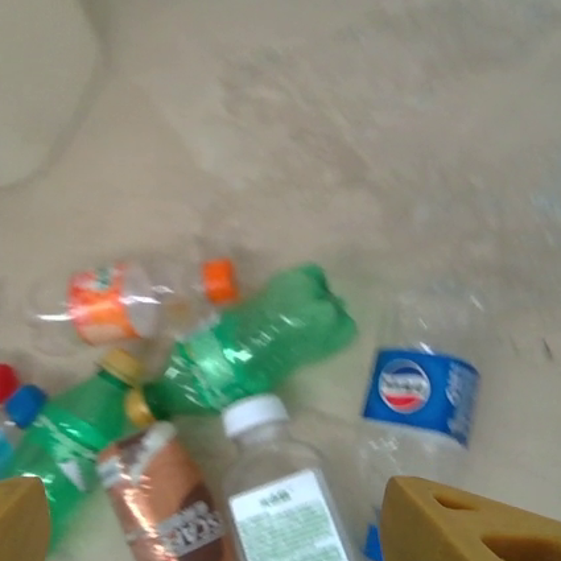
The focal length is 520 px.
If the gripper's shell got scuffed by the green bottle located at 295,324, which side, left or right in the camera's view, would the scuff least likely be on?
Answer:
Left.
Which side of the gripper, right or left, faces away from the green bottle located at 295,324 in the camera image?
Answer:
Left.
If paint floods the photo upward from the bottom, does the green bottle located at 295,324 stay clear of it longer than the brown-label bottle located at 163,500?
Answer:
Yes.
